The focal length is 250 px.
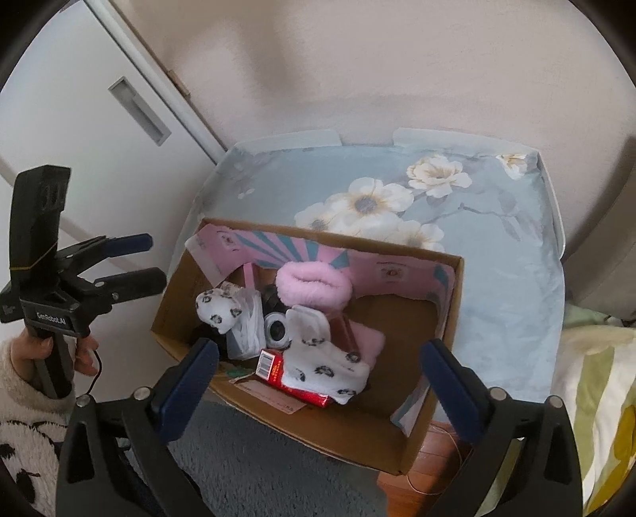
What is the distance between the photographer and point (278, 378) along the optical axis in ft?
0.691

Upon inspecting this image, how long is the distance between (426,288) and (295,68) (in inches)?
14.58

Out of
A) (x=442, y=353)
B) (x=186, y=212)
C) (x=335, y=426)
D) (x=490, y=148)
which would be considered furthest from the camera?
(x=186, y=212)

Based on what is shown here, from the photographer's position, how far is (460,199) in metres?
0.280

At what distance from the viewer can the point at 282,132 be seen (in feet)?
1.412

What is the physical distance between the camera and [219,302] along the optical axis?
0.765ft

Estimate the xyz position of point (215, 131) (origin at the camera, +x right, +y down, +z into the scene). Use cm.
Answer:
(-23.9, -33.1, 47.0)

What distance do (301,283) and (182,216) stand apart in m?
0.390

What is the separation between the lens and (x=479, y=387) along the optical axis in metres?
0.064

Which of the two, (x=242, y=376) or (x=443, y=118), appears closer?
(x=242, y=376)

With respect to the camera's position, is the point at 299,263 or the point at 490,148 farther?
the point at 490,148

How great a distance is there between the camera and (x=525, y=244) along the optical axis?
0.221 m

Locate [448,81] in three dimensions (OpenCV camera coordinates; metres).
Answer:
(0.180, -0.260, 0.221)

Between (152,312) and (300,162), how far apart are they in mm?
431

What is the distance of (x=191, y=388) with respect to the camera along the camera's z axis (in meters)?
0.075

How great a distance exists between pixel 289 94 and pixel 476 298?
417 mm

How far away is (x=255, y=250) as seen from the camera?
0.956ft

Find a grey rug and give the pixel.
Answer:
(258, 469)

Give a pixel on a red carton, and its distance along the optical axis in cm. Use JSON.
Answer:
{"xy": [274, 366], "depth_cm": 21.4}

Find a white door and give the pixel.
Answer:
(99,119)
